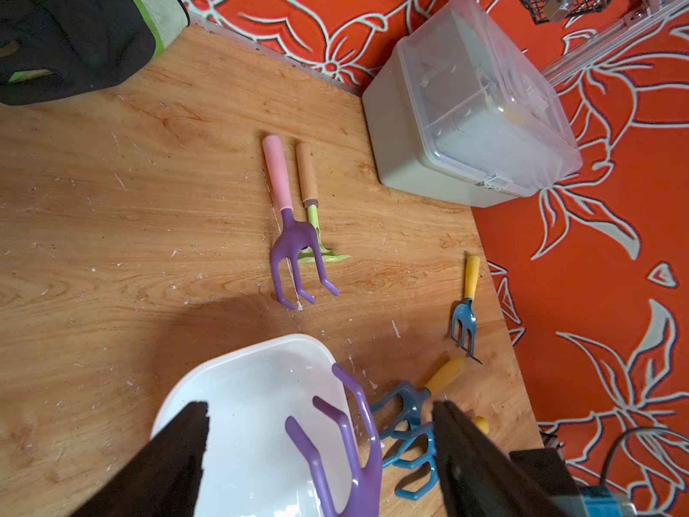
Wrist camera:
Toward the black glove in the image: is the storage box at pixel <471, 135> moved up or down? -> up
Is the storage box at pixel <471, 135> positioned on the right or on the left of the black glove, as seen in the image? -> right
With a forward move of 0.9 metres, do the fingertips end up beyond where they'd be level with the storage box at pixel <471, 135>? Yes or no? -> yes
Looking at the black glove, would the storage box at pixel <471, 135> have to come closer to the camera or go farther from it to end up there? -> closer
